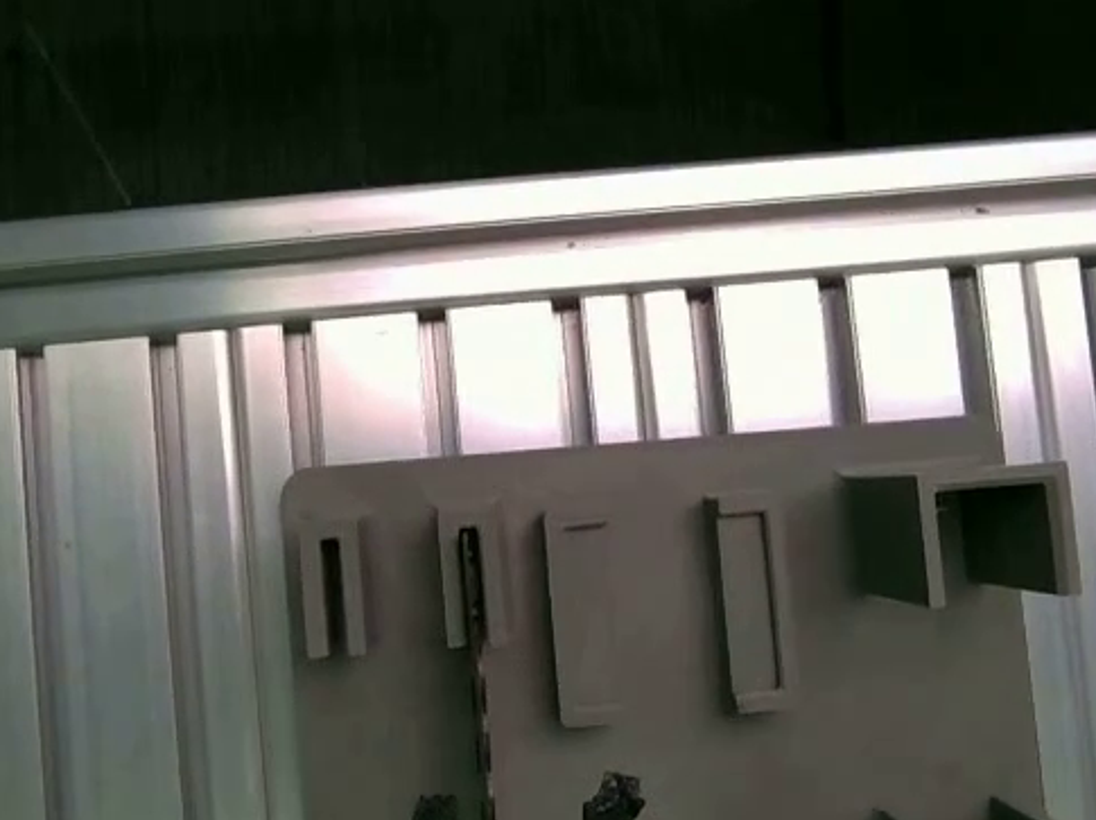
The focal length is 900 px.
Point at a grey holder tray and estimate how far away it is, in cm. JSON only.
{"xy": [744, 622], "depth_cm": 24.5}
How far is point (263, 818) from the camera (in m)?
0.26
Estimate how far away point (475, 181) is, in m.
0.27
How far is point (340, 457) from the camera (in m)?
0.26
